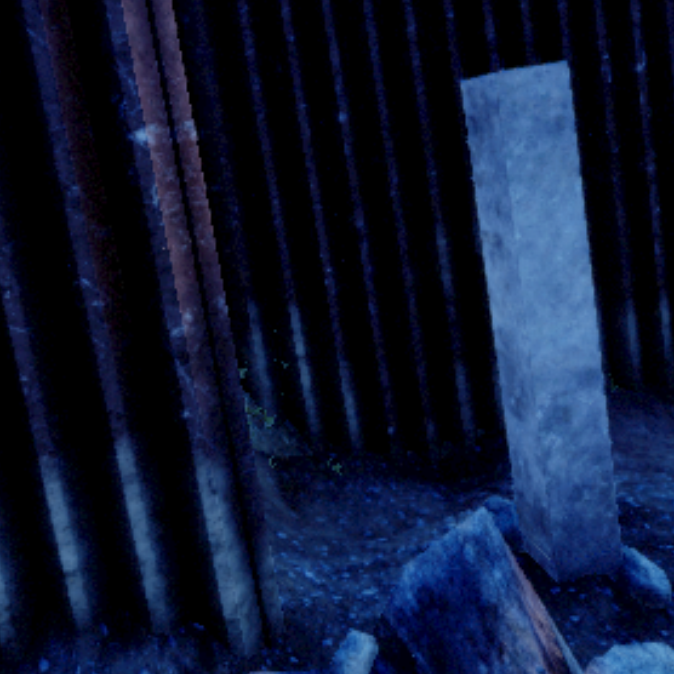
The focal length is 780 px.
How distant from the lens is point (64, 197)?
481 cm

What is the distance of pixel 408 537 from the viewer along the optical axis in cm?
794

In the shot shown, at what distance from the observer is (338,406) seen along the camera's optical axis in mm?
10002

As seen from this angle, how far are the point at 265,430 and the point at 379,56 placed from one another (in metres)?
4.75

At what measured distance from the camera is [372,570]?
7.44 meters

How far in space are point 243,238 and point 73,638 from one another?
4991mm

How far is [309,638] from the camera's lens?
6.32 metres

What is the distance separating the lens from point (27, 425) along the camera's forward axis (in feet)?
16.7

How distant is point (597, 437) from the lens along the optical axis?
21.7ft

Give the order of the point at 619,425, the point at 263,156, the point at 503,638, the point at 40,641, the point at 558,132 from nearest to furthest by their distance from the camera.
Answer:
the point at 503,638
the point at 40,641
the point at 558,132
the point at 263,156
the point at 619,425

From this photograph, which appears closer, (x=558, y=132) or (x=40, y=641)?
(x=40, y=641)

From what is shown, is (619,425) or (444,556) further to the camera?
(619,425)

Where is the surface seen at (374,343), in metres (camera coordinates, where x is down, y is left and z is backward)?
(0.03, -0.43, -9.87)

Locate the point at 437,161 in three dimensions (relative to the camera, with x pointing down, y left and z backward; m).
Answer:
(-2.24, -1.23, -9.66)

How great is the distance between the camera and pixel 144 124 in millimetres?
4844

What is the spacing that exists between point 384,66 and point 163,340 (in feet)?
18.0

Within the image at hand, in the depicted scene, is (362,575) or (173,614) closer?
(173,614)

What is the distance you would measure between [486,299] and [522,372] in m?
3.75

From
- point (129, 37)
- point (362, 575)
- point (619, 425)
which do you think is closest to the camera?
point (129, 37)

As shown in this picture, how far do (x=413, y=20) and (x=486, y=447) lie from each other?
5511mm

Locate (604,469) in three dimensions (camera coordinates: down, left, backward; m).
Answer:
(1.04, -2.16, -6.69)

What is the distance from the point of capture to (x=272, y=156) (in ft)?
29.7

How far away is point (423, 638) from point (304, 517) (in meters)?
4.52
